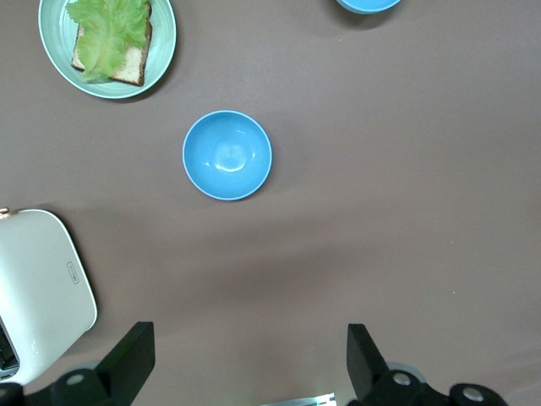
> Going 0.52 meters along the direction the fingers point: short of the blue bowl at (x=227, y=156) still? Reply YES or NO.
NO
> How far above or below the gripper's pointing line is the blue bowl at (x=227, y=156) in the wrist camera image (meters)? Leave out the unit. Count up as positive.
0.112
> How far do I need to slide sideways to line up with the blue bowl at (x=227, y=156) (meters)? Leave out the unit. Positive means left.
0.064
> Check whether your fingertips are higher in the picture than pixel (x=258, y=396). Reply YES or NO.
YES
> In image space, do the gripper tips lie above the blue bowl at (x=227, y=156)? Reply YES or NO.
NO
